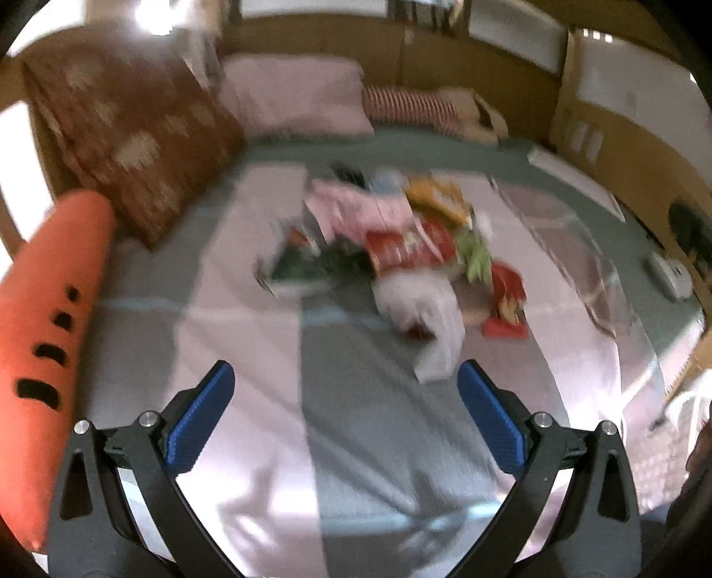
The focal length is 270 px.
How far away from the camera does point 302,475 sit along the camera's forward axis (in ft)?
0.554

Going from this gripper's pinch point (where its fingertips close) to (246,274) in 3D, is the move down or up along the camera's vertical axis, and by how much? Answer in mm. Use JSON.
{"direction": "up", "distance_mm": 49}

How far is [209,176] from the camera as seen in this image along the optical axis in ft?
1.418

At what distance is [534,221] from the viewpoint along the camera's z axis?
46.4 centimetres

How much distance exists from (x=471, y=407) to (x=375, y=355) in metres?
0.160

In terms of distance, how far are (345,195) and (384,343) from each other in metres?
0.181

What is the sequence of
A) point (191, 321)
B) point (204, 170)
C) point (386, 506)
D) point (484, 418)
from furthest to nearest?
1. point (204, 170)
2. point (191, 321)
3. point (386, 506)
4. point (484, 418)

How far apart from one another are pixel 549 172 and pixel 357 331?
3.451 feet

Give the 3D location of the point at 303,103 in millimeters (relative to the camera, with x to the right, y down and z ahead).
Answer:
(-119, -525, 652)

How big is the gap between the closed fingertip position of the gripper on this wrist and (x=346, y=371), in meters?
0.114

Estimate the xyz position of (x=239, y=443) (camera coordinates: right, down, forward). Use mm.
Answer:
(-85, 125, 181)

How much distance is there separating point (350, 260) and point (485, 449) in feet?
0.770

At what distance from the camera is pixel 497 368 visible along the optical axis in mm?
243

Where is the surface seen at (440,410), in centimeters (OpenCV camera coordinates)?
(8.3, 10.8, 21.2)

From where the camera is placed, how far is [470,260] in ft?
0.994

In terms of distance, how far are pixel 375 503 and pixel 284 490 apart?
2.69 inches

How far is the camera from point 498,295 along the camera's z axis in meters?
0.281

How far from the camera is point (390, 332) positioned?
0.268 m

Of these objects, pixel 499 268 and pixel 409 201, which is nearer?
pixel 499 268

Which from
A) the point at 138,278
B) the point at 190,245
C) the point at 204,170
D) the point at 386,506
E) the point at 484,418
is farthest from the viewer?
the point at 204,170

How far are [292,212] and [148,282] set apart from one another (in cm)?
23.7

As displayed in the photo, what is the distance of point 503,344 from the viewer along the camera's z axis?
0.862 feet

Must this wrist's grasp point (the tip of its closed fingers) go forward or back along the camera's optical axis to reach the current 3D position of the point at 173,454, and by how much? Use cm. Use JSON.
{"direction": "back", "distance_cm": 7.6}

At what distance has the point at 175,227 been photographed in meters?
0.363

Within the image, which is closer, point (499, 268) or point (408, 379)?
point (408, 379)

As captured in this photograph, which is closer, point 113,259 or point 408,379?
point 408,379

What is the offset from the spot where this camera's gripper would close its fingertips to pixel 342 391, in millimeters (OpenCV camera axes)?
(-2, 55, 93)
